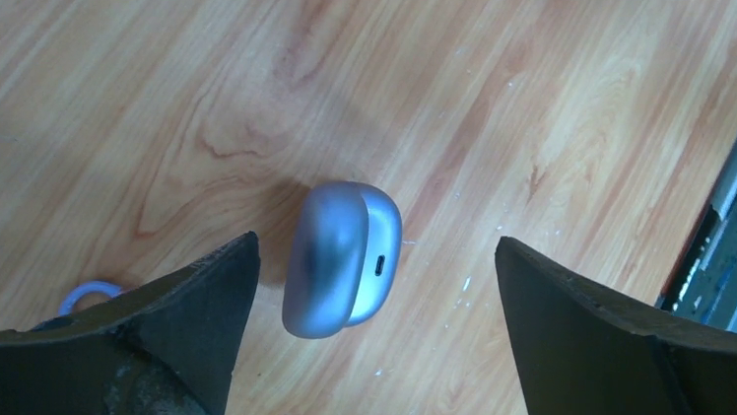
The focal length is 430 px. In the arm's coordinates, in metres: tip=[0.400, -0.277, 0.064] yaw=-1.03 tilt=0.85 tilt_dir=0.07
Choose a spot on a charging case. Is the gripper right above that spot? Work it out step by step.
Charging case: pixel (340, 260)
Going straight down, the gripper lands at: (362, 236)
Error right in the image ≈ -0.009 m
Error up in the image ≈ -0.007 m
Image right, in the arm's axes = (cos(yaw), sin(yaw)) = (cos(-1.03), sin(-1.03)) = (0.515, -0.857)
Image up, in the arm's axes = (-sin(yaw), cos(yaw)) = (0.857, 0.515)
Move = error right · image right + error up · image up = -0.009 · (0.515, -0.857) + (-0.007) · (0.857, 0.515) = (-0.011, 0.004) m
Goal = tip + move = (0.400, -0.277) + (-0.011, 0.004) = (0.389, -0.273) m
Distance to move = √((-0.011)² + 0.004²) = 0.012 m
Lined up (within 0.02 m)? 0.012 < 0.02, so yes
